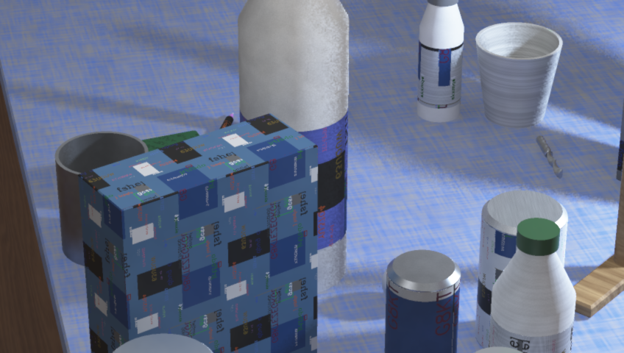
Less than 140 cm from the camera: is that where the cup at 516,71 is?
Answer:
No
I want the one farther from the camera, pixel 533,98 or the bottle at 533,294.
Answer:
Pixel 533,98
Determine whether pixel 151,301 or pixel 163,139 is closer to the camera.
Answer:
Pixel 151,301
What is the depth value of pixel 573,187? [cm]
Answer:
About 168 cm
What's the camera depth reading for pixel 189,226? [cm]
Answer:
About 128 cm
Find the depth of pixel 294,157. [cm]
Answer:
About 131 cm
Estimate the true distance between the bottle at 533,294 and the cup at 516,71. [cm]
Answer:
About 50 cm
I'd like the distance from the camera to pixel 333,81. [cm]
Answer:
About 144 cm
